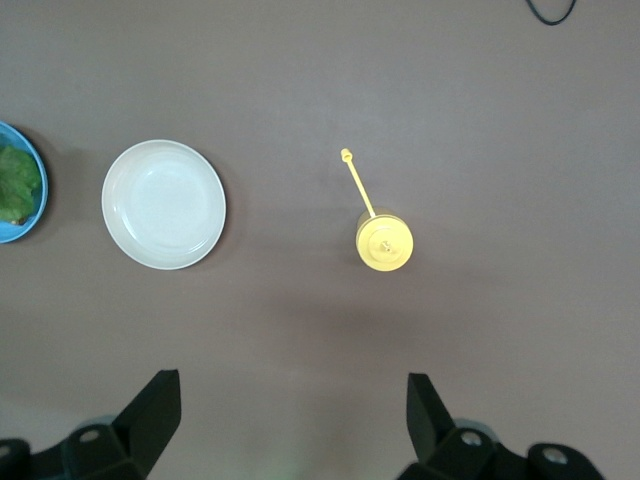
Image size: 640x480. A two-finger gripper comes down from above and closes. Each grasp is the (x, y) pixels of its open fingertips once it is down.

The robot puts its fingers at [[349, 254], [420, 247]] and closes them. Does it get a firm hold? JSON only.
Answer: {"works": true}

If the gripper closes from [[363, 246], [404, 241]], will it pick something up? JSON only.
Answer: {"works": false, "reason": "too_narrow"}

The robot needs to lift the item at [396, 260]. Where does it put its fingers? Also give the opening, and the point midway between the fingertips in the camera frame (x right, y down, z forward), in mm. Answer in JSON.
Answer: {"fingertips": [[347, 236], [421, 235]], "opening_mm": 85, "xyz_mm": [71, -7, 447]}

